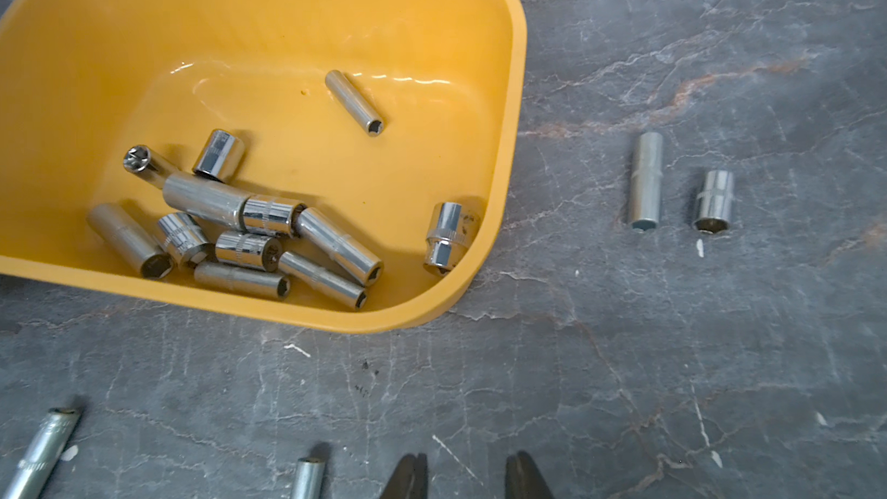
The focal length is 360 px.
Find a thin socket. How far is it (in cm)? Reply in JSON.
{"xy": [350, 98], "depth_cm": 20.9}
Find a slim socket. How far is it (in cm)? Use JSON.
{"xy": [112, 222], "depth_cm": 19.0}
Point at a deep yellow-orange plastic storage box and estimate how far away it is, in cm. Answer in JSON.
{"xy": [158, 42], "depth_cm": 21.8}
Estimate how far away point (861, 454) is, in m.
0.153
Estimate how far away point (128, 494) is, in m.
0.168
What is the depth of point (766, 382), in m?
0.163
